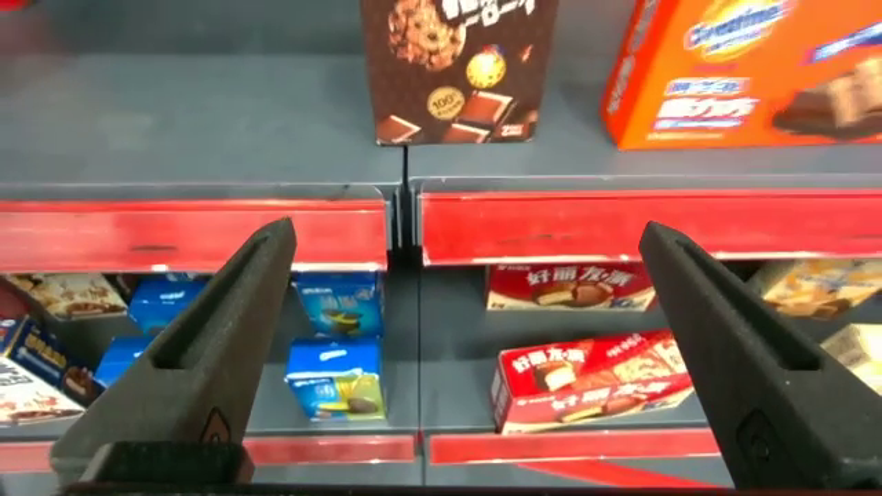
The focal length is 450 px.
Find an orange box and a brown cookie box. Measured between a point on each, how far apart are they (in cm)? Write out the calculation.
Orange box: at (753, 69), depth ~ 22.2 cm
Brown cookie box: at (459, 69), depth ~ 22.5 cm
Gap across the image ~ 14.6 cm
Depth gap = 22.5 - 22.2 = 0.3 cm
Straight-line distance = sqrt(gap across the image**2 + depth gap**2) = sqrt(14.6**2 + 0.3**2) = 14.6 cm
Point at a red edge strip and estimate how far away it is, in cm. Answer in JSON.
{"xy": [193, 226], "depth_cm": 24.1}
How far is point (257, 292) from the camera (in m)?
0.095
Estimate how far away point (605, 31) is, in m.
0.345
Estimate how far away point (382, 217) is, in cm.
24.1
